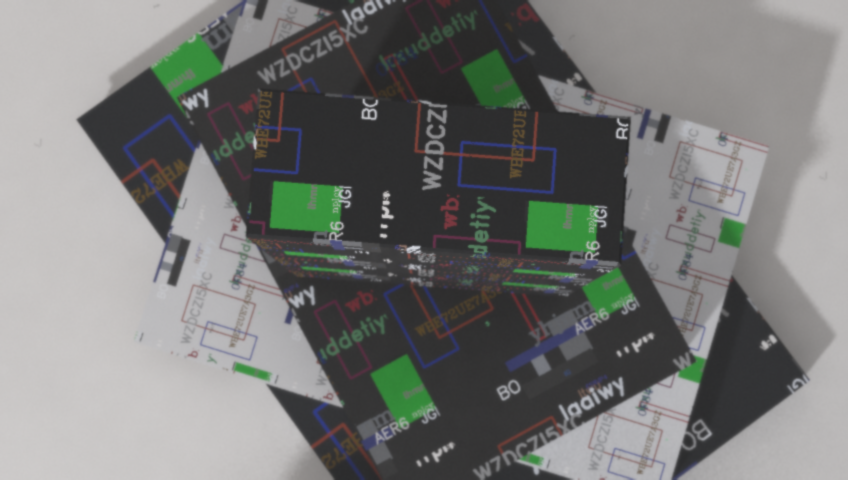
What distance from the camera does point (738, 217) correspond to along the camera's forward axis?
24.13 inches

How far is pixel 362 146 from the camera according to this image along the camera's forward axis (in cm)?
41.8

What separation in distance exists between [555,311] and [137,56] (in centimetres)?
20.2

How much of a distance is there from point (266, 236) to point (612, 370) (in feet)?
0.66

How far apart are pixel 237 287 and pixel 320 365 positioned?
51 millimetres

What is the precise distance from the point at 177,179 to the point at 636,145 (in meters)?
0.18

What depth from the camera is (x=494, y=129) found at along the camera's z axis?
1.371 feet

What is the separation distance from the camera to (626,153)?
0.42m

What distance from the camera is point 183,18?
25.90 inches

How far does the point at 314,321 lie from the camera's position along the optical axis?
582 millimetres

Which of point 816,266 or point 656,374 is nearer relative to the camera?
point 656,374

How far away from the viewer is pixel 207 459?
2.111 feet

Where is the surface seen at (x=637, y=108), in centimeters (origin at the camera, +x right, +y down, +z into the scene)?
(8.0, -4.9, 61.6)

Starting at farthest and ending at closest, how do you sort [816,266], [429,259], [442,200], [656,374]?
[816,266] > [656,374] > [429,259] > [442,200]

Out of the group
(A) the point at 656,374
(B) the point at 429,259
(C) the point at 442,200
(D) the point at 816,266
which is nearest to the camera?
(C) the point at 442,200

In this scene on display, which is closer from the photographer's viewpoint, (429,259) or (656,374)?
(429,259)

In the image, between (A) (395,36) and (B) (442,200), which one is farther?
(A) (395,36)

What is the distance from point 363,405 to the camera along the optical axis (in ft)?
1.90

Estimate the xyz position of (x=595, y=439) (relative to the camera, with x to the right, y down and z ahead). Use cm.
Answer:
(6.3, 7.3, 60.6)

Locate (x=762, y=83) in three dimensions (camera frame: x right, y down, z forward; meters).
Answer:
(0.134, -0.062, 0.656)

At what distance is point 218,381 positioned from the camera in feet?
2.12

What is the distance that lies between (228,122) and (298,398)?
0.11 meters

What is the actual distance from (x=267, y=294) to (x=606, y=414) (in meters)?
0.13
